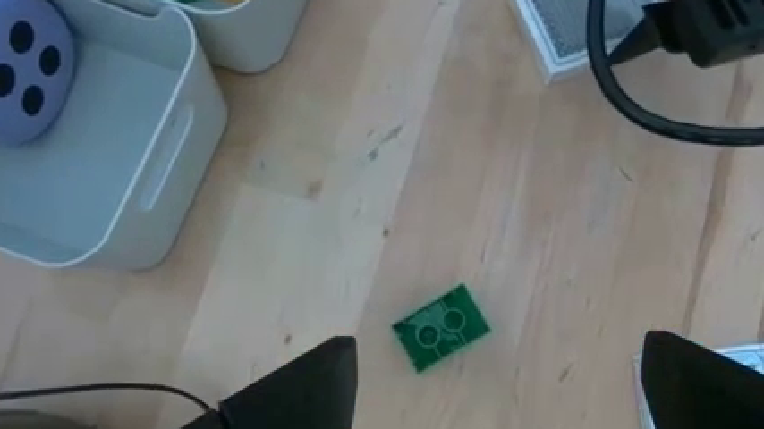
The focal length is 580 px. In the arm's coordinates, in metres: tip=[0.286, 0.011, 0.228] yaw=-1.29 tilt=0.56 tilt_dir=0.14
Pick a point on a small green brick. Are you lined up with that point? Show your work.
Small green brick: at (439, 329)
Spot straight below the gripper: (428, 365)
Offset right in the picture ≈ 0.007 m
Offset up in the picture ≈ 0.019 m
Picture right, in the arm's axes = (cos(yaw), sin(yaw)) = (cos(-1.29), sin(-1.29)) = (0.277, -0.961)
Picture up, in the arm's axes = (-sin(yaw), cos(yaw)) = (0.961, 0.277)
Move = offset right × picture right + offset up × picture up = 0.007 × (0.277, -0.961) + 0.019 × (0.961, 0.277) = (0.020, -0.001) m
New position = tip + move = (0.286, 0.011) + (0.020, -0.001) = (0.306, 0.010) m
Distance to move = √(0.020² + (-0.001)²) = 0.02002 m
Lined up (within 0.02 m)? 0.02002 ≥ 0.02, so no
